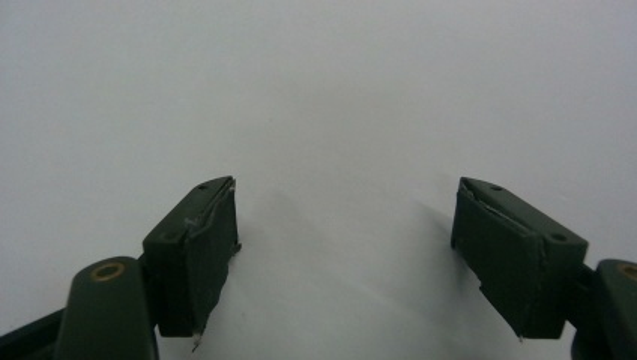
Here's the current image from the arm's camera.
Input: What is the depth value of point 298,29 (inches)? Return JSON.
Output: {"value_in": 6.3}
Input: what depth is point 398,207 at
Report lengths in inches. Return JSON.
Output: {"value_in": 4.5}
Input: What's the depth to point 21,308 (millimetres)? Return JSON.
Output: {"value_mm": 97}
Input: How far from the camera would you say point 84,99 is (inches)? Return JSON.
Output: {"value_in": 5.4}
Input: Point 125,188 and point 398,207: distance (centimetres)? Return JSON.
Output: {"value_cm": 9.7}
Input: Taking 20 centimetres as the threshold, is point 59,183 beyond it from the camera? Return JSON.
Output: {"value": false}
